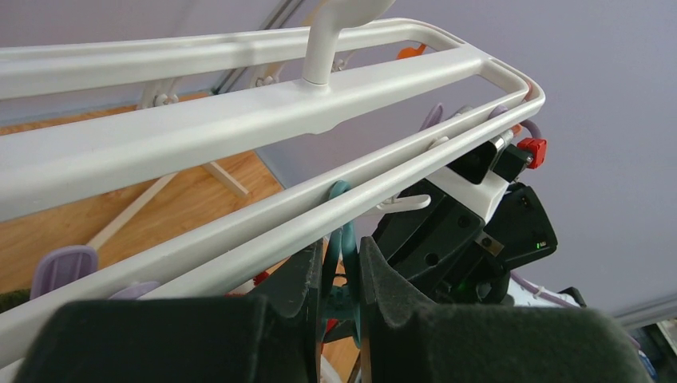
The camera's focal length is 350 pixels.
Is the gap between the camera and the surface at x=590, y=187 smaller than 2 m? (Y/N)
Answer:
Y
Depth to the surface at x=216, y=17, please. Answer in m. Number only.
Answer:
0.660
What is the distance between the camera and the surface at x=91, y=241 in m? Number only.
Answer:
0.490
